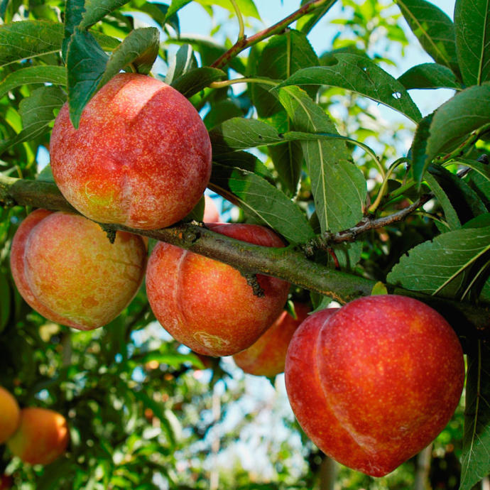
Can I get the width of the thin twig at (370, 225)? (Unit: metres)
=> 0.004 m.
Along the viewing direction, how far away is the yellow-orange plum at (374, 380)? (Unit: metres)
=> 0.252 m.
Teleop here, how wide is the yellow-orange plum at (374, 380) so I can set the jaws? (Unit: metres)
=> 0.059 m.
